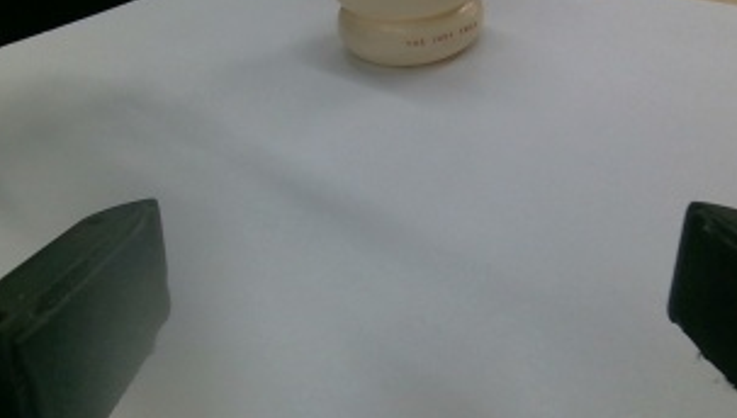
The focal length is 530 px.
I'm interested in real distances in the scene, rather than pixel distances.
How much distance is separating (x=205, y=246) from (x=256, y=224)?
0.03 m

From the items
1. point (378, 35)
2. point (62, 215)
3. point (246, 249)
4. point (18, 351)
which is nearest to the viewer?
point (18, 351)

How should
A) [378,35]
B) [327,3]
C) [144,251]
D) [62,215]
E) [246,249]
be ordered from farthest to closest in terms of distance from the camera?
[327,3]
[378,35]
[62,215]
[246,249]
[144,251]

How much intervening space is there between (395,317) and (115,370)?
139 mm

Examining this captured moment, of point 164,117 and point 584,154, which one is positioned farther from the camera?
point 164,117

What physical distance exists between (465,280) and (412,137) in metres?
0.10

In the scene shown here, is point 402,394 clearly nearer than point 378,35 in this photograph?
Yes

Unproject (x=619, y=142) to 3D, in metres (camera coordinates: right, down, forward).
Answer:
(0.126, -0.034, 0.264)

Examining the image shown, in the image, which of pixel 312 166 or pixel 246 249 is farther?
pixel 312 166

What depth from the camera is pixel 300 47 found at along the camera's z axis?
1.294ft

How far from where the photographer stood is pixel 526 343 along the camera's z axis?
0.19 m

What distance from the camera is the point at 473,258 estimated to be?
22.1cm

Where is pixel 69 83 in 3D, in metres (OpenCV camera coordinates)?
(-0.230, -0.096, 0.400)

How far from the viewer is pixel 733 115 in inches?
10.57

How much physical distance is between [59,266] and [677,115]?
0.966ft

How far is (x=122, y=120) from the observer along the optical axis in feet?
1.14

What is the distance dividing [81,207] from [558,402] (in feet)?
0.81

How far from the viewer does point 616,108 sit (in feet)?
0.94

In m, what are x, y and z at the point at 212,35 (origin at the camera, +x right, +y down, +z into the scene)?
(-0.130, -0.146, 0.435)

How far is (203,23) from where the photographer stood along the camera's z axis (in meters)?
0.46

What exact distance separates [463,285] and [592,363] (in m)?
0.05

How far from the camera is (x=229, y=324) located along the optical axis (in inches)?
8.36

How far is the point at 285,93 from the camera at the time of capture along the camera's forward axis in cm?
34.4
